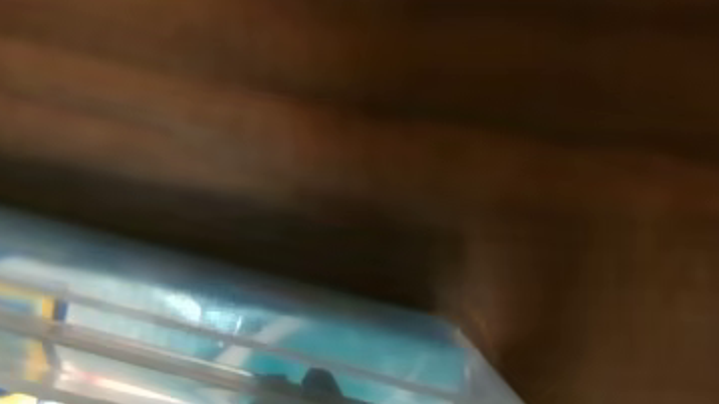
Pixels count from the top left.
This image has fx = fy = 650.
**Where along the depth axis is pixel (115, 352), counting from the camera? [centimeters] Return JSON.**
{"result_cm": 16.0}

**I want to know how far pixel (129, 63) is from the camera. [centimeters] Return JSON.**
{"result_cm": 15.6}

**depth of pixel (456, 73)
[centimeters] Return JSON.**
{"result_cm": 16.0}

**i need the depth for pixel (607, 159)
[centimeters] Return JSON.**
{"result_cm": 16.4}

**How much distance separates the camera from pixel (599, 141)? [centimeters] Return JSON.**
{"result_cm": 16.3}

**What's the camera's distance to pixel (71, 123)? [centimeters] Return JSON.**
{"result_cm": 15.6}

